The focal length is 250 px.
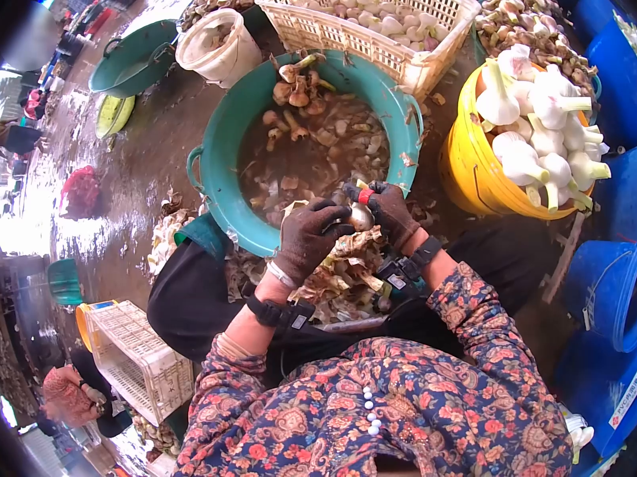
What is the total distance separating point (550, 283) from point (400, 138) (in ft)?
1.853

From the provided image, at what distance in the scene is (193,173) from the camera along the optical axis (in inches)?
22.44

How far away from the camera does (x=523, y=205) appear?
28.3cm

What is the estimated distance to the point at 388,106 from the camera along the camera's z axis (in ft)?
1.717

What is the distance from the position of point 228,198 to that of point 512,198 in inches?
25.05

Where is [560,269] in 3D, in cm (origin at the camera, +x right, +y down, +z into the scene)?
(63.9, 8.0, 40.7)

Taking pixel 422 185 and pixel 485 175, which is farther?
pixel 422 185

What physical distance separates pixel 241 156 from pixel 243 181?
3.16 inches

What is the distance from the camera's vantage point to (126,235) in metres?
0.974

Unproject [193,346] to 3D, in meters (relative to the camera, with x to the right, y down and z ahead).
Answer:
(-0.228, 0.193, 0.372)

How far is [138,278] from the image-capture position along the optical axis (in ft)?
3.127

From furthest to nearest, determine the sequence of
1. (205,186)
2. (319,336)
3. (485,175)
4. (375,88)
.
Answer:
1. (205,186)
2. (375,88)
3. (319,336)
4. (485,175)

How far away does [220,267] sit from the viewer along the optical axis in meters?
0.553

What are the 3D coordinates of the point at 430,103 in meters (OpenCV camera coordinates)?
(0.330, -0.409, 0.600)

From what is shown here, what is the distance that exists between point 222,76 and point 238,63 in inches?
2.83

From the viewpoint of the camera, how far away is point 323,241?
0.337m

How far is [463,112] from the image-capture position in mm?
304

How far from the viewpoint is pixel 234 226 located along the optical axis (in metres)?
0.586

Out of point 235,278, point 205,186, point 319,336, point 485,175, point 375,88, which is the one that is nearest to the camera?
point 485,175

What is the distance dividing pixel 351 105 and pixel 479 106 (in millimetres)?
417

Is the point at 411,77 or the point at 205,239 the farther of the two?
the point at 205,239

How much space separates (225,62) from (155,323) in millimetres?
747

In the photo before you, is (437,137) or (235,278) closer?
(437,137)
